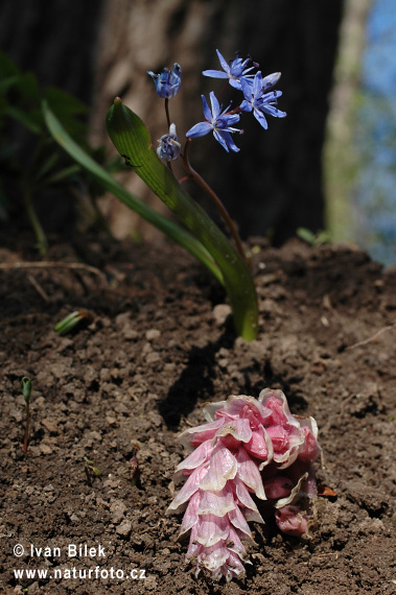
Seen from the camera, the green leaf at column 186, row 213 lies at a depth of 31 cm.
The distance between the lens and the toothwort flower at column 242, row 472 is 27 cm.
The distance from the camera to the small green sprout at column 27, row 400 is 29 cm.
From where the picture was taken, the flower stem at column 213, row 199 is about 31 cm away.
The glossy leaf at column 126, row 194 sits 35 cm from the camera.
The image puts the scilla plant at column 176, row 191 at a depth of 30 cm.
